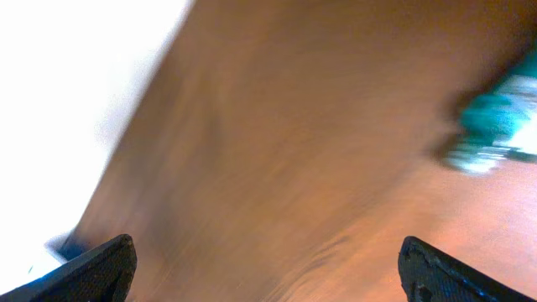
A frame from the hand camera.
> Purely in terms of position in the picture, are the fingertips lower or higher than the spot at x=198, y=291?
higher
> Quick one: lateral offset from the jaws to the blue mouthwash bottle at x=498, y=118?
right 228 millimeters
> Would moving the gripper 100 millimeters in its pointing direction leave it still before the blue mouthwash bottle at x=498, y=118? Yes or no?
yes
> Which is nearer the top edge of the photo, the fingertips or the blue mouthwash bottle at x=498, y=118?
the blue mouthwash bottle at x=498, y=118
